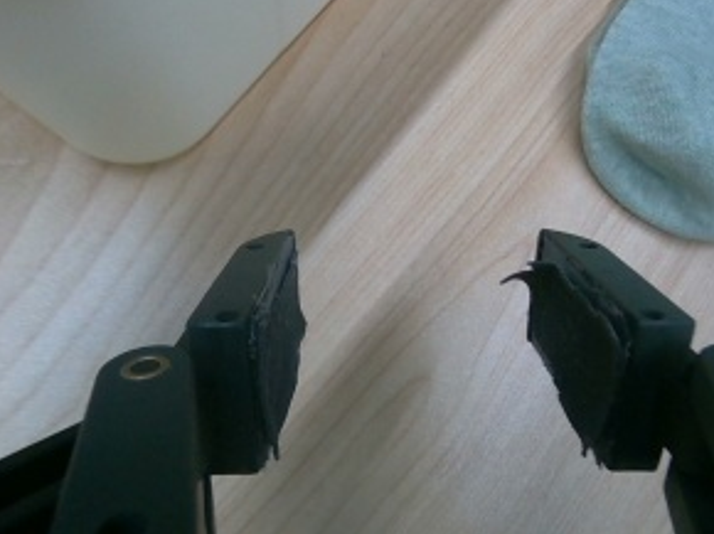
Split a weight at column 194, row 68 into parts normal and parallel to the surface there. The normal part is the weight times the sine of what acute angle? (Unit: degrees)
5
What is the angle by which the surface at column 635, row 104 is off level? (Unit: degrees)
35
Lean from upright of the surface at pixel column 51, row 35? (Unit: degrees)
9
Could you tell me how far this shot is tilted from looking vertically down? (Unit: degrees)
12
